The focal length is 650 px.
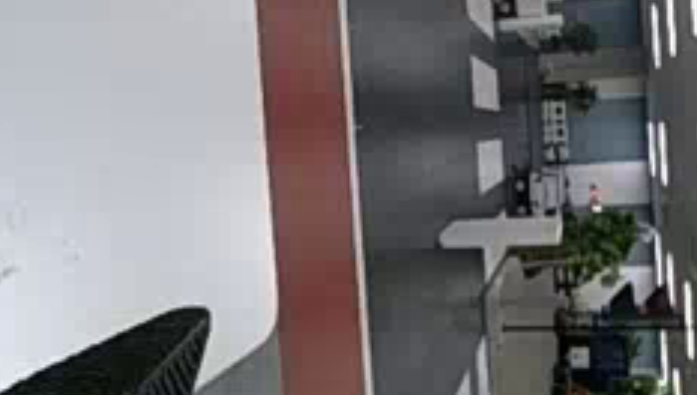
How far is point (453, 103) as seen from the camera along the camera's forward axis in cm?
556.6

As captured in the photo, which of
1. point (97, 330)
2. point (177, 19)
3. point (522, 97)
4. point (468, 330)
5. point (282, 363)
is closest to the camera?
point (97, 330)

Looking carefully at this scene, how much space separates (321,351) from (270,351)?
458 millimetres

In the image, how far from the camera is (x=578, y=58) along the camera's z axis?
11.636 meters

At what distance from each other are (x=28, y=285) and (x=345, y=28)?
2980mm

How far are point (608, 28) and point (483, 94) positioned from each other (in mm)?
5802

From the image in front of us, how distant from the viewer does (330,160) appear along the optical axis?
3.009 m

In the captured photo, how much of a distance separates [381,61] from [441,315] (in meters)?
2.023

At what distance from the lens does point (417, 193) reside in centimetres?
438.6

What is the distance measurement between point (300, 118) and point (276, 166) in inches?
11.69

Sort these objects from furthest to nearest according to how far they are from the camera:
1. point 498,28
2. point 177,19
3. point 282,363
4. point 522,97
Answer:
point 522,97, point 498,28, point 282,363, point 177,19

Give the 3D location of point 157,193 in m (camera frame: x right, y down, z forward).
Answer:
(-0.145, -0.005, 0.540)

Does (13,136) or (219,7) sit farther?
(219,7)

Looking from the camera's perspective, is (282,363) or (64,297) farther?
(282,363)

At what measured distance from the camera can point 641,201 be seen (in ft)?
38.271

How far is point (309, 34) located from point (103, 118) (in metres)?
2.445

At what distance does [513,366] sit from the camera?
293.74 inches

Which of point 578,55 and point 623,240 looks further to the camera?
point 578,55

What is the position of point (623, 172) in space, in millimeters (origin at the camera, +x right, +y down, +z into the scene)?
(5226, -456, 11719)

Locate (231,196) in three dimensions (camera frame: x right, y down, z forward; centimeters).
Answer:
(-10.5, -0.3, 63.6)

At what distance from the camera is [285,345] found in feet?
8.407

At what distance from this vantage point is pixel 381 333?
11.713 feet

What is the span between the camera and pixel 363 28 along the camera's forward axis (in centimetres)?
352.1
